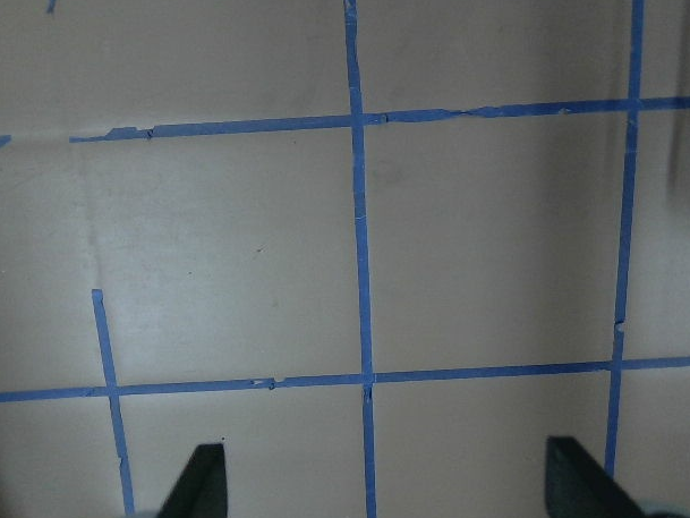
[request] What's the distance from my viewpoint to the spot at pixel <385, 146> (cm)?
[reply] 46.1 cm, roughly.
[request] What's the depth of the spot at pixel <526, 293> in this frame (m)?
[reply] Somewhere near 0.490 m.
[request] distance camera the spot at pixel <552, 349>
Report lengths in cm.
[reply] Its depth is about 50.2 cm.
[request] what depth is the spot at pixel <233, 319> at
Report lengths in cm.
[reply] It's 49.4 cm away.
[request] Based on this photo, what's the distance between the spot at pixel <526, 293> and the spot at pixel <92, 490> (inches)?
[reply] 18.6 in or so.
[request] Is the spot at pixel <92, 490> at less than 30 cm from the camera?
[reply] No.
